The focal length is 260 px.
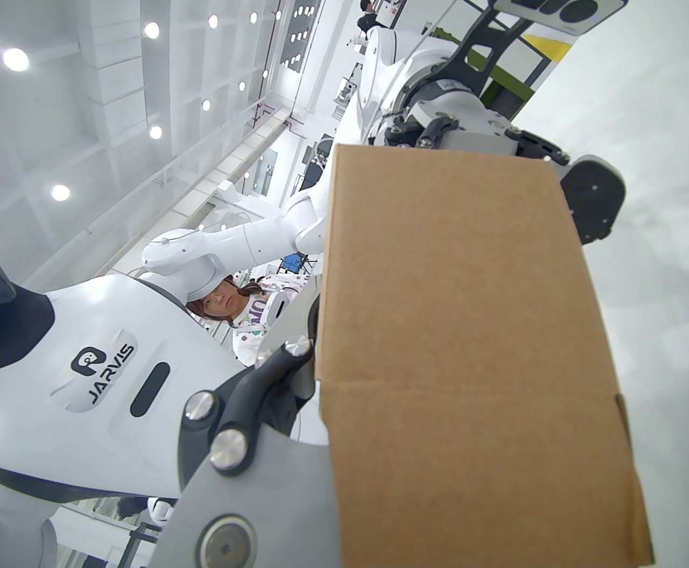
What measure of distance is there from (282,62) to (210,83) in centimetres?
209.4

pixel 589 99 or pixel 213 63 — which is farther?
pixel 213 63

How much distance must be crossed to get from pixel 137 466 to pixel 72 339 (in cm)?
17.6

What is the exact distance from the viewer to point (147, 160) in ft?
14.587

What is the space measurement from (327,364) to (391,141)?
157 mm

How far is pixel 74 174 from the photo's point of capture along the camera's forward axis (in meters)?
3.478

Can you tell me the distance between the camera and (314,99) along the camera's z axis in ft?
20.374

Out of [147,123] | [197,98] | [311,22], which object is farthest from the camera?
[311,22]

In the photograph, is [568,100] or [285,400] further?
[568,100]

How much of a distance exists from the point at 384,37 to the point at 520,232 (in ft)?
0.884

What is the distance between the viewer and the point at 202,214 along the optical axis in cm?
545.2

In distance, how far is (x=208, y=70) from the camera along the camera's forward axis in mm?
4743

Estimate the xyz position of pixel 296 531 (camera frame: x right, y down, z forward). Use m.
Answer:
(-0.008, 0.051, 0.046)

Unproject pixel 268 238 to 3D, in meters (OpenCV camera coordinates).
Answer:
(-0.141, -0.059, 0.523)

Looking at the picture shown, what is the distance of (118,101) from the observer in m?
3.653

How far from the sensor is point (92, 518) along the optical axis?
9.623 feet

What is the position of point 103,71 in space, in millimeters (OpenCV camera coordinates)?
(-3291, -2750, 3290)

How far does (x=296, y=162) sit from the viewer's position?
20.599 ft

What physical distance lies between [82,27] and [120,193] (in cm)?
234.2

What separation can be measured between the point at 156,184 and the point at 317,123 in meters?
3.967

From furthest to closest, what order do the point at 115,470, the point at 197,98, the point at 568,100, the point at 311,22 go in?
1. the point at 311,22
2. the point at 197,98
3. the point at 568,100
4. the point at 115,470

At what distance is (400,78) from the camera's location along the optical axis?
221 millimetres

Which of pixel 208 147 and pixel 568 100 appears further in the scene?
pixel 208 147
